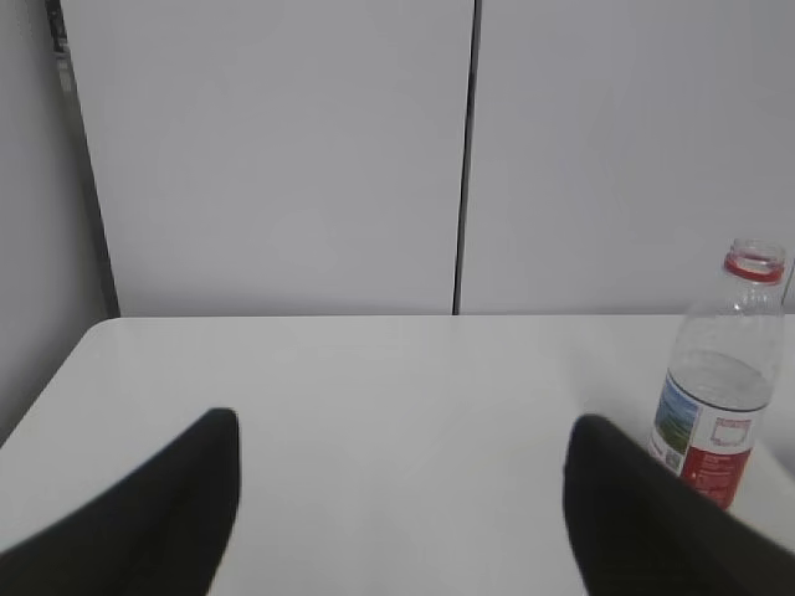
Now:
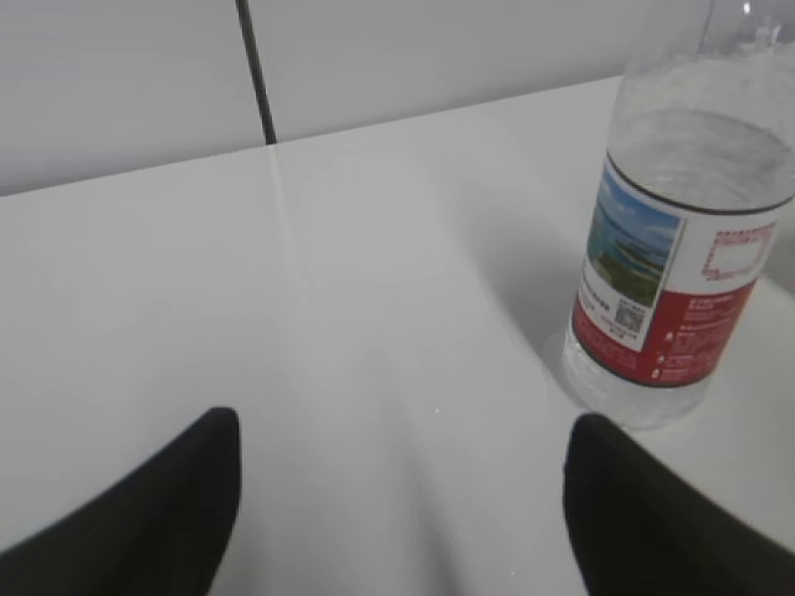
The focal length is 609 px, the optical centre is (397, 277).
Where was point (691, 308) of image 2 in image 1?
[705, 460]
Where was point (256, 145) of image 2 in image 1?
[445, 314]
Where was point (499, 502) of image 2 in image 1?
hidden
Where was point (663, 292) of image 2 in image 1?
[690, 447]
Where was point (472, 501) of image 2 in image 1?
[566, 552]
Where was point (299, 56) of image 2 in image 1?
[487, 265]
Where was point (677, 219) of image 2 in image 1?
[696, 407]
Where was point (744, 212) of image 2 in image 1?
[732, 410]
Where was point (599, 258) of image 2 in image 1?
[659, 423]
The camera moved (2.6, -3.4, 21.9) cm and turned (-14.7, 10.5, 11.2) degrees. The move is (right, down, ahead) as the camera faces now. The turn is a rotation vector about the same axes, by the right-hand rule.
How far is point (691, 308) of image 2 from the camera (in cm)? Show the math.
In image 1: (705, 460)
Lens distortion: small
With the camera's turn undone = (705, 460) rotated by (14.7, -10.5, -11.2) degrees = (581, 246)
Disparity in x = 581 − 691 = -110 px
Pixels from centre = 581 − 397 = 184 px
Depth = (focal length × move right − pixels from centre × move ahead) ÷ disparity = (609 × 2.6 − 184 × 21.9) ÷ (-110) = (1583.4 − 4029.6) ÷ (-110) = -2446.2 ÷ (-110) = 22.2 cm
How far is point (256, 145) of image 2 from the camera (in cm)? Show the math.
In image 1: (445, 314)
Lens distortion: small
With the camera's turn undone = (445, 314) rotated by (14.7, -10.5, -11.2) degrees = (324, 157)
Disparity in x = 324 − 256 = 68 px
Pixels from centre = 324 − 397 = -73 px
Depth = (focal length × move right − pixels from centre × move ahead) ÷ disparity = (609 × 2.6 − (-73) × 21.9) ÷ 68 = (1583.4 − (-1598.7)) ÷ 68 = 3182.1 ÷ 68 = 46.8 cm
